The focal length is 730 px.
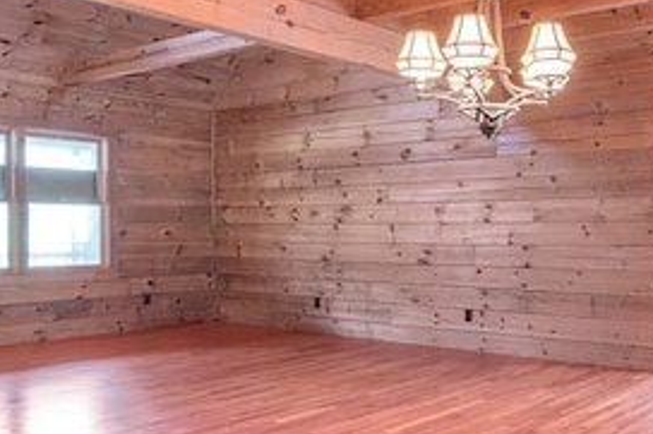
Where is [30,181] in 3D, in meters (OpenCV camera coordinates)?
(-2.79, -0.35, 7.91)

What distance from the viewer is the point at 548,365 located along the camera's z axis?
5561mm

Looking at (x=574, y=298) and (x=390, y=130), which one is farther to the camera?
(x=390, y=130)

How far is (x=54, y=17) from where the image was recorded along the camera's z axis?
7.18 m

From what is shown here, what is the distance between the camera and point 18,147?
784 cm

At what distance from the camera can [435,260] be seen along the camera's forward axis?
261 inches

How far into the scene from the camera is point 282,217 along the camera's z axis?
8.17m

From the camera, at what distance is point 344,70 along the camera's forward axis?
24.5 ft

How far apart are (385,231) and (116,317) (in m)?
3.18

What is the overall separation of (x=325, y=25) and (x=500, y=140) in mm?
1908

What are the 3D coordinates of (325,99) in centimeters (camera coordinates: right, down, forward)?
(4, -120, 765)

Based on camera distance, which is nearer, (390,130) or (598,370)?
(598,370)

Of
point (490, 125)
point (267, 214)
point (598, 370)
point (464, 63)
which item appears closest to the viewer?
point (464, 63)

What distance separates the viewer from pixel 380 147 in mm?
7088

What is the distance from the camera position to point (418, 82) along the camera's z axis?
378cm

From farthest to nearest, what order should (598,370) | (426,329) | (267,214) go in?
1. (267,214)
2. (426,329)
3. (598,370)

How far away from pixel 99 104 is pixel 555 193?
4.93m

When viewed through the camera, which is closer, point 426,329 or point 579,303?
point 579,303

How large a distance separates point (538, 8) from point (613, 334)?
256 centimetres

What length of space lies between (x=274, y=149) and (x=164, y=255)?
1751mm

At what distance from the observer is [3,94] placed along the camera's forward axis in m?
7.68

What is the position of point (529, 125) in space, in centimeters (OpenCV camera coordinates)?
(172, -77, 598)

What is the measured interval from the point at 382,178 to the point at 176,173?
2.81 meters
